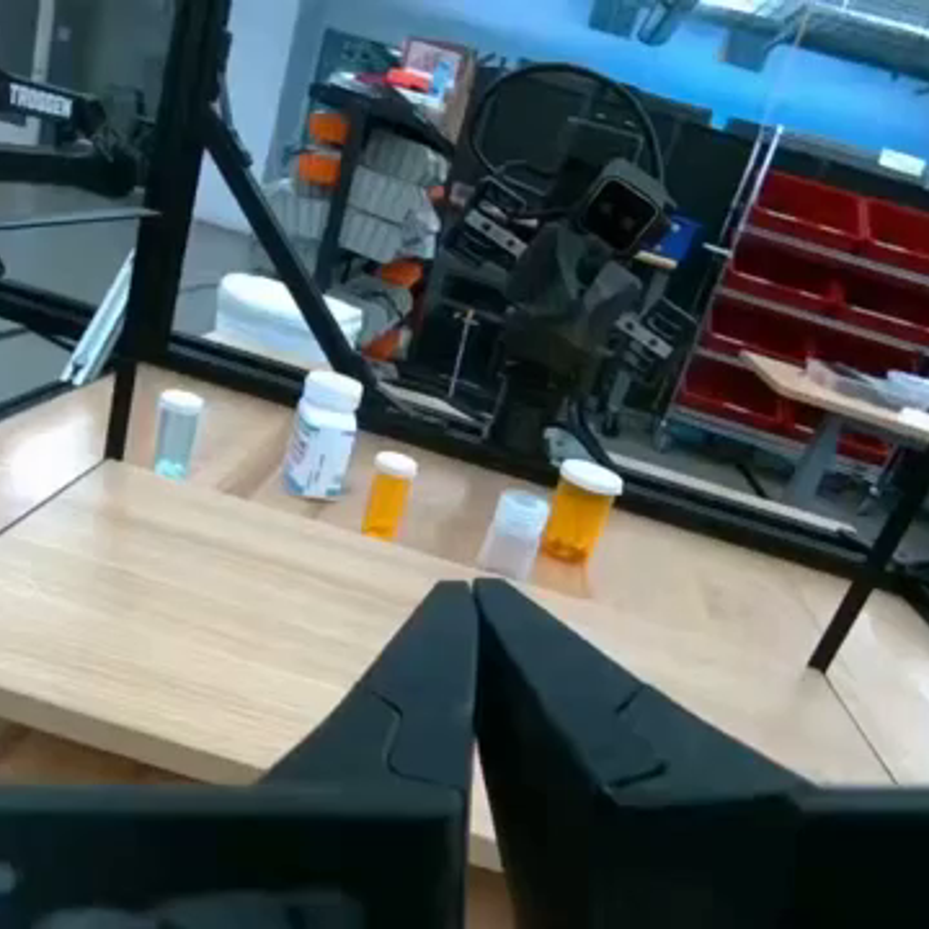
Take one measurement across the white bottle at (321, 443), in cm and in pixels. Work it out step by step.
Real size ~ 8.7 cm
Edge pixels: (310, 495), (336, 374)
Apparent size = sqrt((336 - 310)**2 + (495 - 374)**2) = 124 px
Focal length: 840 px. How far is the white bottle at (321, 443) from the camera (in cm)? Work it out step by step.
Depth = focal length * real size / apparent size = 840 * 8.7 / 124 = 58.9 cm
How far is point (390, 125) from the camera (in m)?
2.701
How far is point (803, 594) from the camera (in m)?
0.673
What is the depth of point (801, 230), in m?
4.289
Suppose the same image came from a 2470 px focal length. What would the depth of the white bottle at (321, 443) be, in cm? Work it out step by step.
Depth = focal length * real size / apparent size = 2470 * 8.7 / 124 = 173.3 cm
